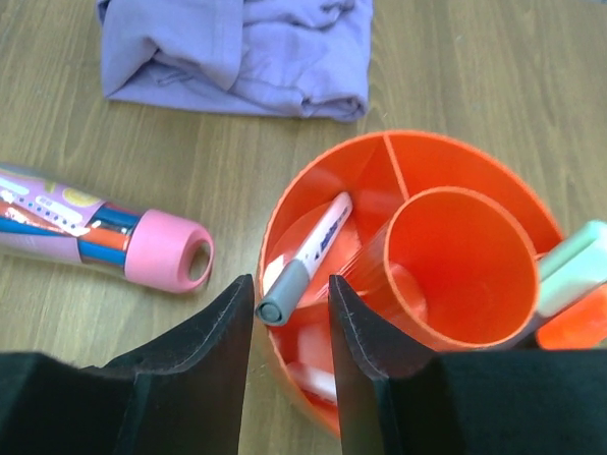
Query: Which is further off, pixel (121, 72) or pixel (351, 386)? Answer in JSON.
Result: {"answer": "pixel (121, 72)"}
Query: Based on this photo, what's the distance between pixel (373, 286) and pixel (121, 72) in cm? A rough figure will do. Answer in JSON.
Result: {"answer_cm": 22}
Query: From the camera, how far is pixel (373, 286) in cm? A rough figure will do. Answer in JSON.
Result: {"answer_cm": 15}
